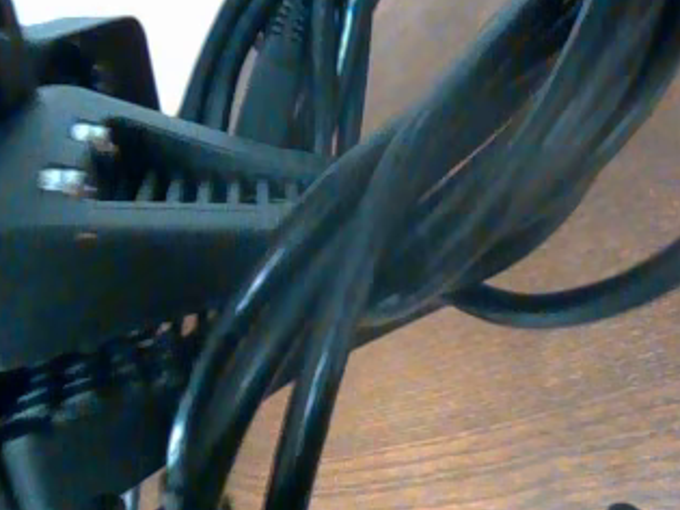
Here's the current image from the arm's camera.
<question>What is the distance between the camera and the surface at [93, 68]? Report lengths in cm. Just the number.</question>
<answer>17.8</answer>
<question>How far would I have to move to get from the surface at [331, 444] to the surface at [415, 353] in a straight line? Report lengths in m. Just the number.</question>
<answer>0.102</answer>
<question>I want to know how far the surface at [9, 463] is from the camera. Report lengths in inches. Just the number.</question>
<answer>3.9</answer>
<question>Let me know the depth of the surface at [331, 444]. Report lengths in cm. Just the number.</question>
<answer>41.6</answer>
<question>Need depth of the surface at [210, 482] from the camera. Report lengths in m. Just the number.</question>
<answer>0.096</answer>
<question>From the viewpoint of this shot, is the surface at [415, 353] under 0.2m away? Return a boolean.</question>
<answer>false</answer>
